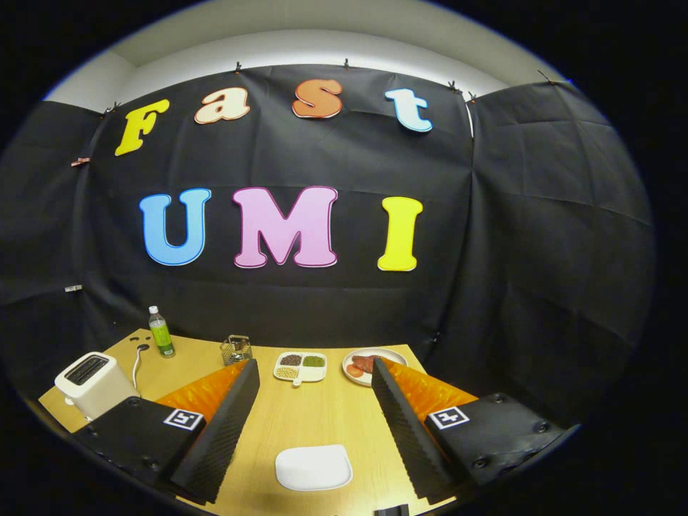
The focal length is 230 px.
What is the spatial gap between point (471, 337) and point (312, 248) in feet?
2.610

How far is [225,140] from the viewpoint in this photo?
701 mm

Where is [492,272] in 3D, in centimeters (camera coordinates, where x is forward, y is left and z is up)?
(84.2, -62.5, -6.2)

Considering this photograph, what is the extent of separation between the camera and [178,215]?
714mm

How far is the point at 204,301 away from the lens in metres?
0.776

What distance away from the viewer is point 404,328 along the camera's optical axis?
929 millimetres

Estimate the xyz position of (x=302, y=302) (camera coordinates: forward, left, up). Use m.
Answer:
(0.833, 0.149, -0.184)

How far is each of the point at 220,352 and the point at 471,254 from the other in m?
1.079

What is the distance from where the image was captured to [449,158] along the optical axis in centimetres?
85.8

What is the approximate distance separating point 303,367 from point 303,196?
25.50 inches

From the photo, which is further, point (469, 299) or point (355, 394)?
point (469, 299)

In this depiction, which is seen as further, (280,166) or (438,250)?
(438,250)

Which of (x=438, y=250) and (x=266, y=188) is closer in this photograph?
(x=266, y=188)

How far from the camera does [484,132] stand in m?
0.814

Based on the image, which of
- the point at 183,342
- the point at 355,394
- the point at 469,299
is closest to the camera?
the point at 355,394

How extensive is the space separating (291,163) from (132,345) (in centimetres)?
103.3

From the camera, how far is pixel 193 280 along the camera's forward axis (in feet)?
2.490

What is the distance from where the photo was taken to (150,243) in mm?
705

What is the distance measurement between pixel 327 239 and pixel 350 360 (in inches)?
18.59

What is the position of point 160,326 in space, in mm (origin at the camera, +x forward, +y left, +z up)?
(567, 599, -255)

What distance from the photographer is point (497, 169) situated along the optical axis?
0.791 metres

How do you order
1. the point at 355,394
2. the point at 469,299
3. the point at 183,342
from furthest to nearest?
the point at 469,299
the point at 183,342
the point at 355,394

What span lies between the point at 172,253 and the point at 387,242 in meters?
0.825
